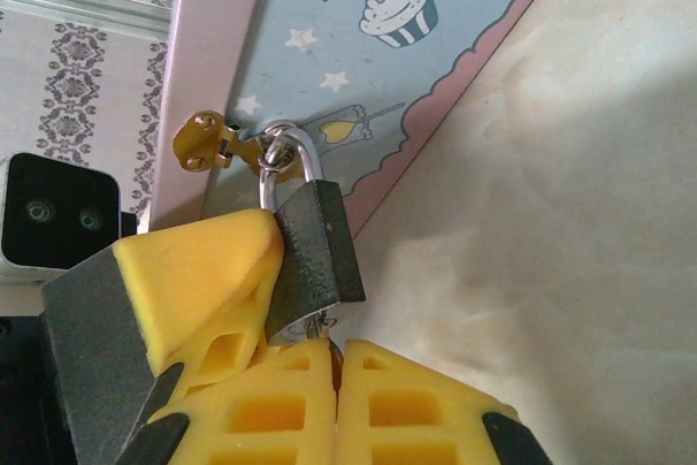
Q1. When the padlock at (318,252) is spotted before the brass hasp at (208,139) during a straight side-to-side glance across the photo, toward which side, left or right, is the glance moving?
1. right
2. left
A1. 2. left

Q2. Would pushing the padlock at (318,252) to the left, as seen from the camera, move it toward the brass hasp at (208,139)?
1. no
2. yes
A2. 2. yes

